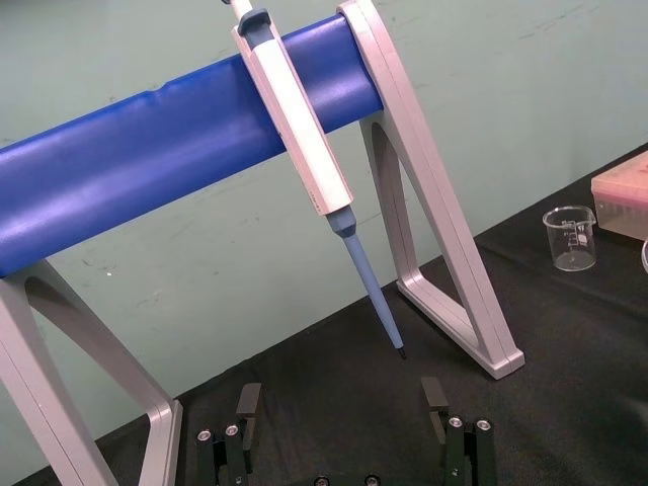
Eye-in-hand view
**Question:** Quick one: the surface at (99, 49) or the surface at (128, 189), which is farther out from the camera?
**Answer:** surface at (99, 49)

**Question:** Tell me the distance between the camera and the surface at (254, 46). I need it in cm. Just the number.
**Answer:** 22.5

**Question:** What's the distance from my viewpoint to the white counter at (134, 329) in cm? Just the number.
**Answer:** Not in frame.

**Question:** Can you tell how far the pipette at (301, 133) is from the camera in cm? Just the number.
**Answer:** 22.7

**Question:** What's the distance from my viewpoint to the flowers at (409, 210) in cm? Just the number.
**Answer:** Not in the image.

